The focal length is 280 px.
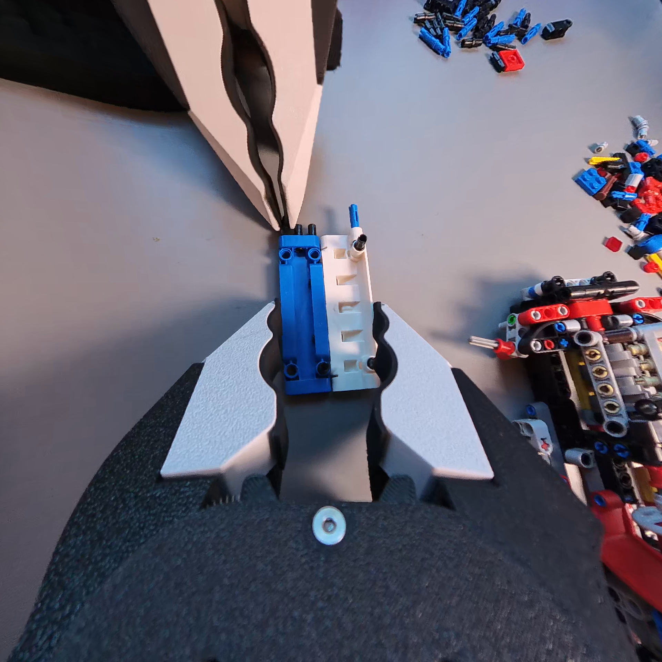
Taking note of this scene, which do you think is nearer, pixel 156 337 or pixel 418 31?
pixel 156 337

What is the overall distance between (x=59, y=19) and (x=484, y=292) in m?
0.293

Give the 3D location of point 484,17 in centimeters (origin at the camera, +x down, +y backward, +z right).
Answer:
(-25.5, -22.6, 12.5)

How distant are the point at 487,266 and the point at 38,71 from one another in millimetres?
291

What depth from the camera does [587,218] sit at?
196 millimetres

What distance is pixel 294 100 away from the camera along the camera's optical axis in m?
0.125

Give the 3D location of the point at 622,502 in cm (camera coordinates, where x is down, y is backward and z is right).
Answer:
(7.6, -12.3, 12.9)

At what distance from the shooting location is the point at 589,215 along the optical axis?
0.197 metres

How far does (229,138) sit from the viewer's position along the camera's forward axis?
130 millimetres

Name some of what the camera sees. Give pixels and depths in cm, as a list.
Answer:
- grey worktop (107, 250): 15.2 cm
- blue-and-white lego panel (324, 315): 14.9 cm

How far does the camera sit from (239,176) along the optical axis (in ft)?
0.466

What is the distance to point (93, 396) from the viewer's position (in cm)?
13.4

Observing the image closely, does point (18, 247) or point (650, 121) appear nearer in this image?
point (18, 247)

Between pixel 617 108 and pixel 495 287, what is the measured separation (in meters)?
0.208

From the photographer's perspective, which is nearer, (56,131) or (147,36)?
(147,36)

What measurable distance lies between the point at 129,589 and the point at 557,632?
0.205 feet

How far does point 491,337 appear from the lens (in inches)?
6.54

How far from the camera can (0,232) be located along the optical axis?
147 mm
